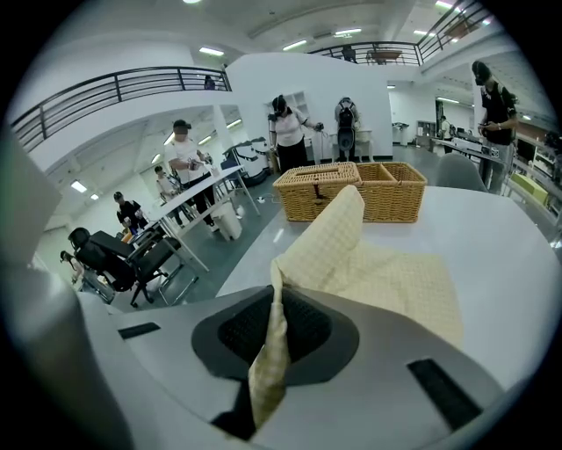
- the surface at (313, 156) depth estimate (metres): 2.962
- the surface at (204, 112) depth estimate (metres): 2.872
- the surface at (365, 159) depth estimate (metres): 2.747
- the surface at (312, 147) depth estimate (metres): 2.807
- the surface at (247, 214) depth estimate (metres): 2.067
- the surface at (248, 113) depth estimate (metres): 3.195
